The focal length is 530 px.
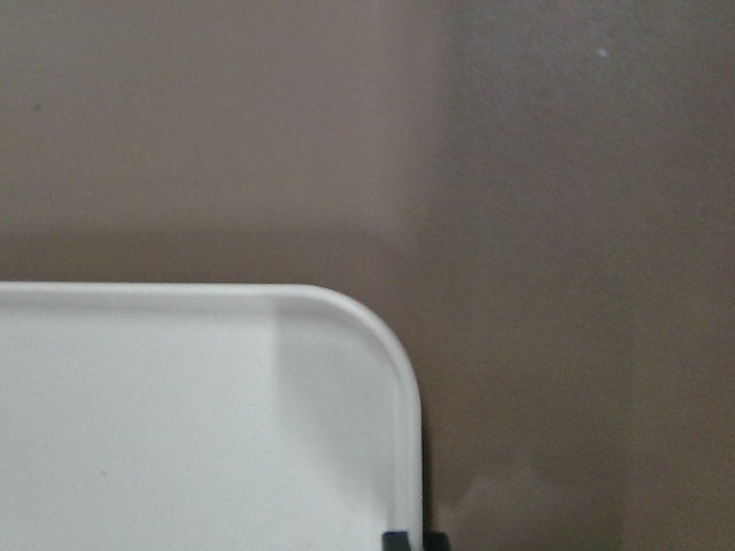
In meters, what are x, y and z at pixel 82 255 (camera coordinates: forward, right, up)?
(0.218, -0.118, 0.008)

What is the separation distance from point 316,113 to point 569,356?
0.116 meters

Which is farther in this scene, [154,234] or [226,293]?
[154,234]

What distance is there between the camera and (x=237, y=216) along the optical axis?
19.5cm

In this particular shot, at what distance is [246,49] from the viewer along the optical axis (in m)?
0.192

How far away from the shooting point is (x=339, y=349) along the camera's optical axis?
0.540 feet

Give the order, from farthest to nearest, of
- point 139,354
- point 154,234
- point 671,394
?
point 154,234
point 139,354
point 671,394

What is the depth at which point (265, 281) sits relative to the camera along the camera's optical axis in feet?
0.631

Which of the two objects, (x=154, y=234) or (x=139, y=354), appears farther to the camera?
(x=154, y=234)

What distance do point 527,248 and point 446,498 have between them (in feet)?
0.283

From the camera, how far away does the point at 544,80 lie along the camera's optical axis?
162 mm

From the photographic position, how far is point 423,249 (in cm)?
17.5

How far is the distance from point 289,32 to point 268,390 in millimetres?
123

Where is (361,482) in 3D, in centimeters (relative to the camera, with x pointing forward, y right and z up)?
(16.2, -0.2, -6.4)

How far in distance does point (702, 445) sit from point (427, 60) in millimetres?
143

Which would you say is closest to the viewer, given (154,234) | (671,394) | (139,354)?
(671,394)

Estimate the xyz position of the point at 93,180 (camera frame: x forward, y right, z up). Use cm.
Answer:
(21.4, -11.1, 3.8)

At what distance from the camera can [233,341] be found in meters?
0.172

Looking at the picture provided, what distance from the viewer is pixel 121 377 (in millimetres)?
179

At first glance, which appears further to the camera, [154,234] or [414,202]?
[154,234]

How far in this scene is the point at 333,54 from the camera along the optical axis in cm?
18.2

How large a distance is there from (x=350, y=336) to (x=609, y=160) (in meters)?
0.094

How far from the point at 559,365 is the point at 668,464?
4.1 cm
